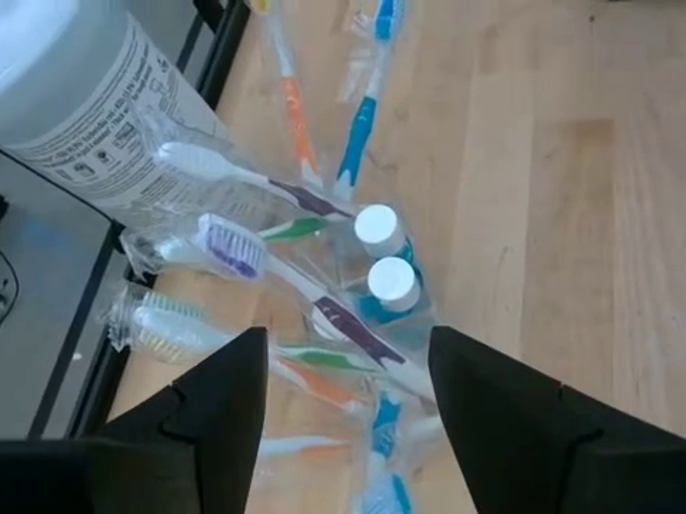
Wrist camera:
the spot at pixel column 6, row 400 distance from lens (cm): 156
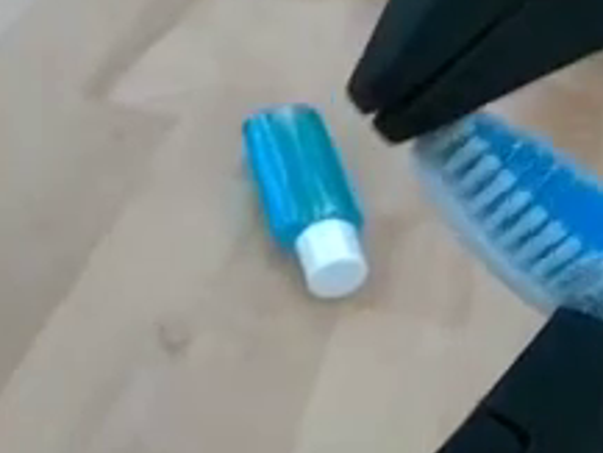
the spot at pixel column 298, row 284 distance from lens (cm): 35
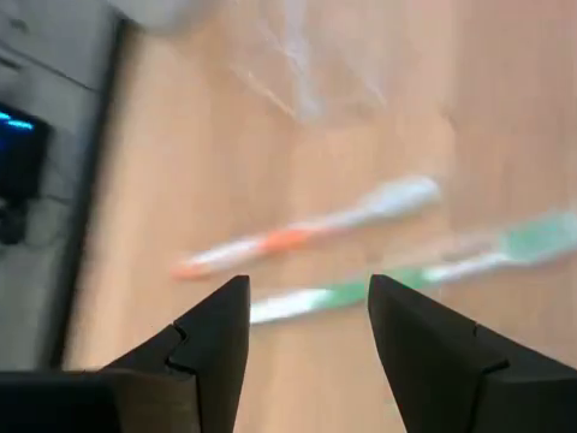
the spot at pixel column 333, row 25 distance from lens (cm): 25
